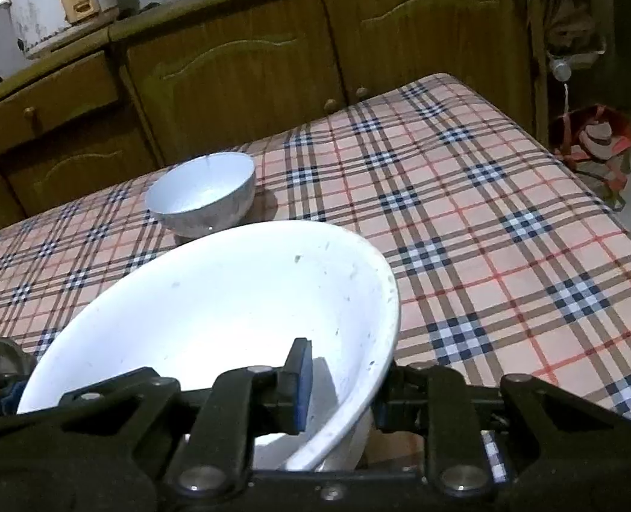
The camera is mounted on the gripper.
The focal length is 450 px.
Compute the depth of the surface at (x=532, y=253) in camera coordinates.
About 358mm.

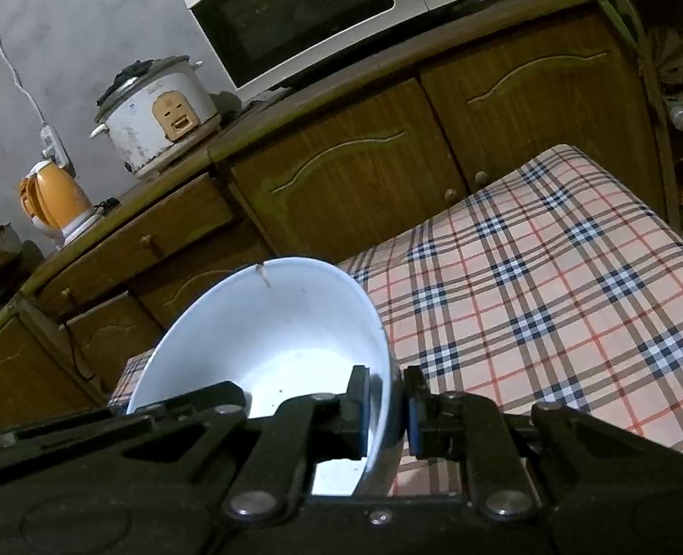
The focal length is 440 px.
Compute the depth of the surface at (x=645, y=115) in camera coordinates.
About 595mm.

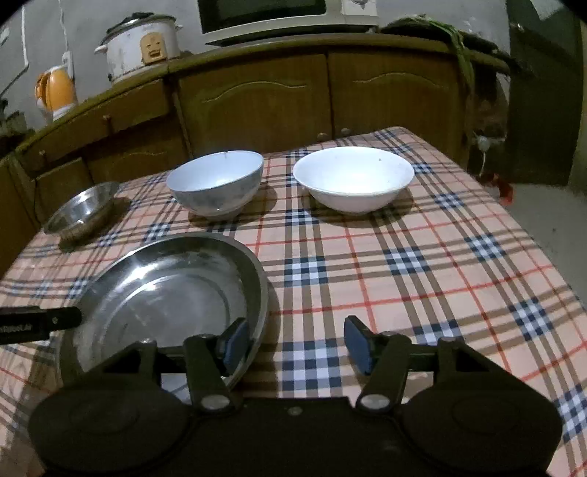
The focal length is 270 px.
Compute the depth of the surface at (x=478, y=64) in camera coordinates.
About 471mm.

